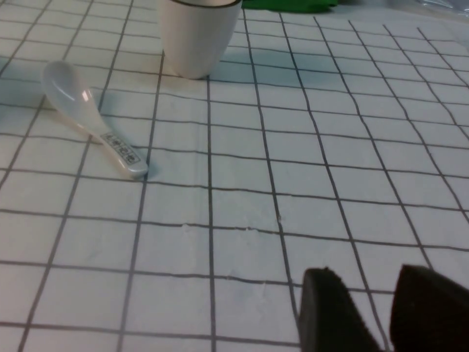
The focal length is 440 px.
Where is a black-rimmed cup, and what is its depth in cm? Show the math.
Location: (197, 21)
Edges: (161, 39), (230, 39)
Apparent span = 230 - 161 = 69 px
Real span ~ 6.5 cm
Distance from the camera = focal length * real span / apparent span = 440 * 6.5 / 69 = 41.4 cm
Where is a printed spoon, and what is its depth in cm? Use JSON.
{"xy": [67, 91], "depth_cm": 37.7}
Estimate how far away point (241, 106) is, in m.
0.422
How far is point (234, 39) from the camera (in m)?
0.529
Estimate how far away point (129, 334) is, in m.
0.238
